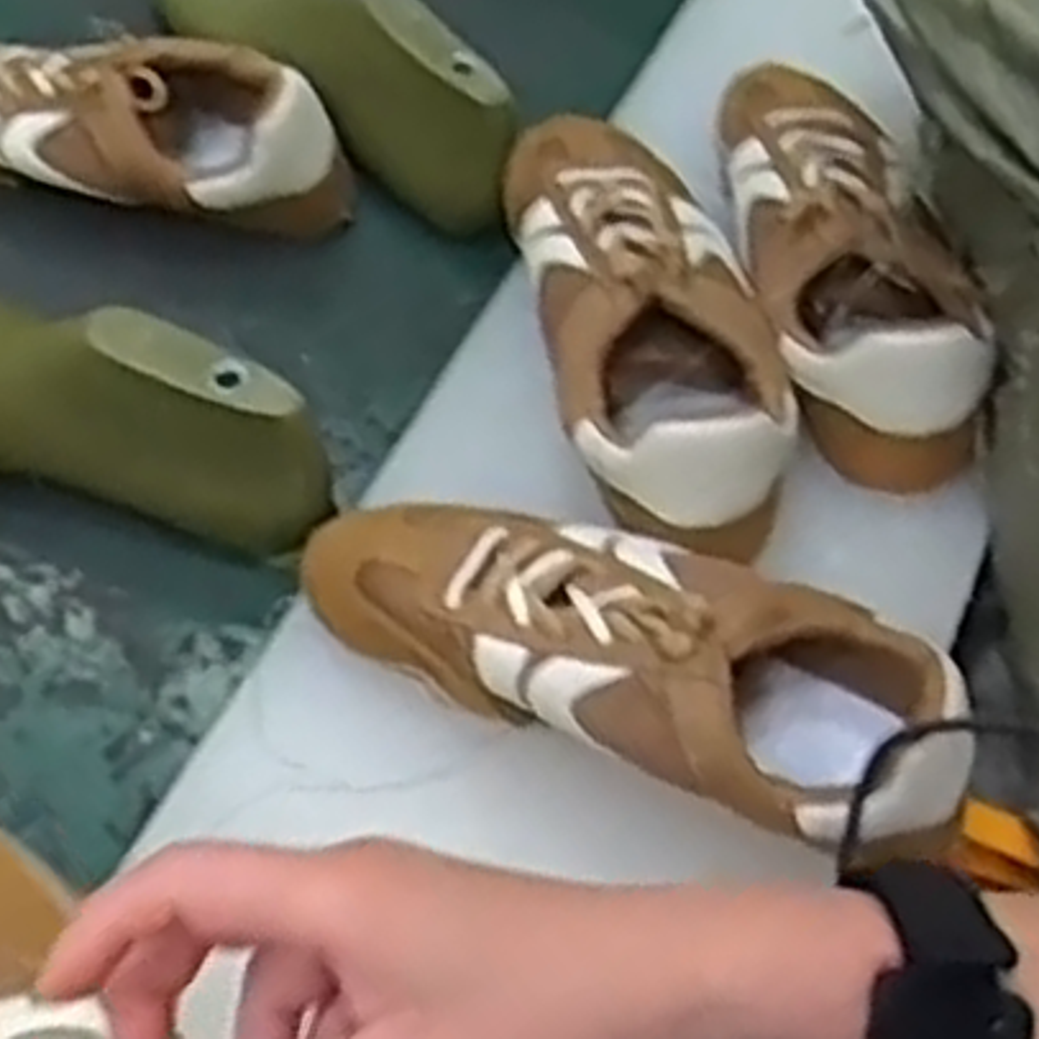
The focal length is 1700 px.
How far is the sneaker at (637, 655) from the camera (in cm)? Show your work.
Edges: (313, 532), (964, 787)
Real size parallel to the image plane ≈ 25.9 cm
Size in pixels = √((964 - 313)² + (787 - 532)²) = 699 px
Depth = focal length × real size / size in pixels = 1700 × 25.9 / 699 = 63.0 cm
